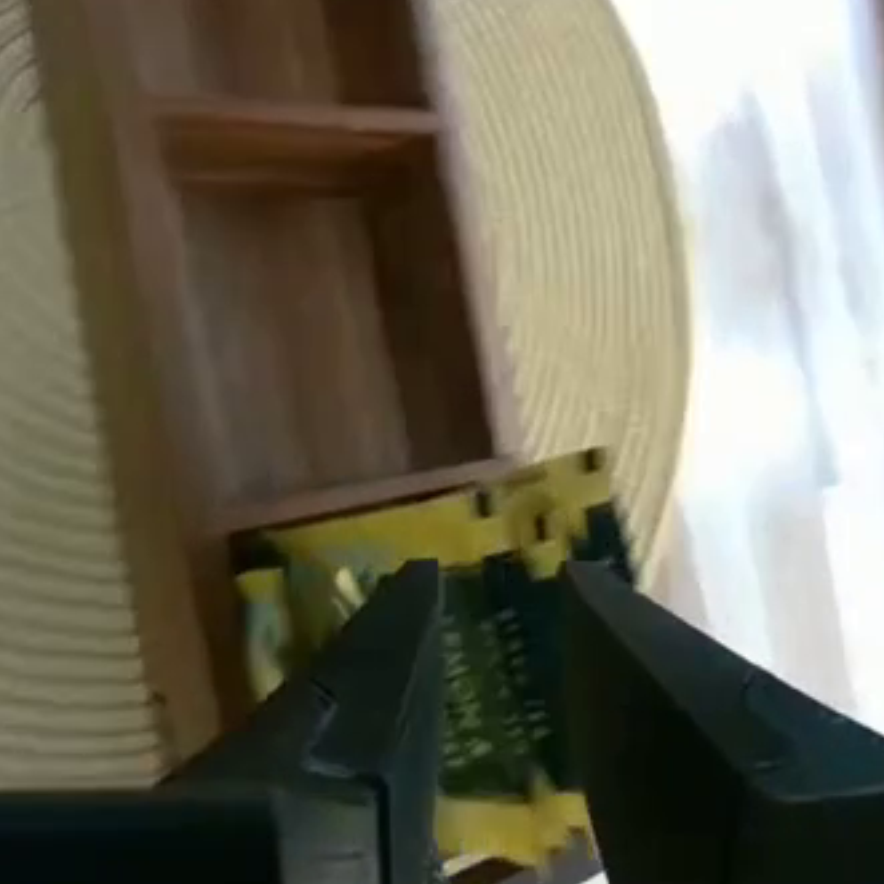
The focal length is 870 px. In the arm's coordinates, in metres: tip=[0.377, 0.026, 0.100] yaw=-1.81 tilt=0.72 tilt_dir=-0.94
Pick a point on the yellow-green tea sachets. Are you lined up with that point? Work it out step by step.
Yellow-green tea sachets: at (479, 604)
Where the gripper would land if lowered straight down: (246, 610)
Offset right in the picture ≈ 0.018 m
Offset up in the picture ≈ 0.001 m
Picture right, in the arm's axes = (cos(yaw), sin(yaw)) = (cos(-1.81), sin(-1.81)) = (-0.237, -0.972)
Picture up, in the arm's axes = (-sin(yaw), cos(yaw)) = (0.972, -0.237)
Move = offset right × picture right + offset up × picture up = 0.018 × (-0.237, -0.972) + 0.001 × (0.972, -0.237) = (-0.003, -0.018) m
Goal = tip + move = (0.377, 0.026) + (-0.003, -0.018) = (0.374, 0.008) m
Length of the move = √((-0.003)² + (-0.018)²) = 0.018 m
Lined up (within 0.02 m)? 0.018 < 0.02, so yes
